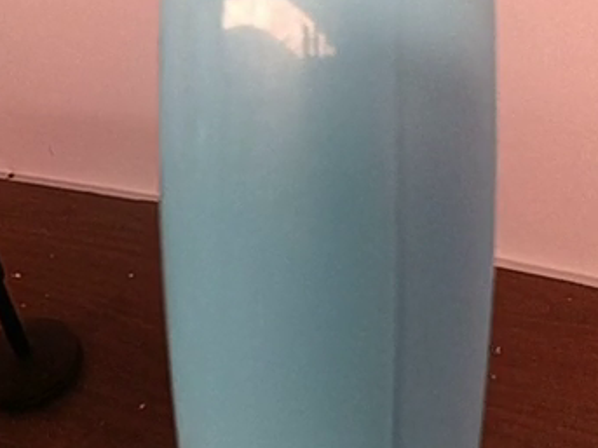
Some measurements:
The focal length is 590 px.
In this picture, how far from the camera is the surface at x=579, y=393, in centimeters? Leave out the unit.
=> 49.3
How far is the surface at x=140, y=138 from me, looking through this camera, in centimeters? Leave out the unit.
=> 72.7
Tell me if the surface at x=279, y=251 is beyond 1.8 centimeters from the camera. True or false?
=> True
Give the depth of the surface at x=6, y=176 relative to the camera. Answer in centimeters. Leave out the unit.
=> 80.6
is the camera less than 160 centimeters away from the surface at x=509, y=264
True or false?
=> True
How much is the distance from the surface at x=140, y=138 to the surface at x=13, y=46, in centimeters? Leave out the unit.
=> 22.5
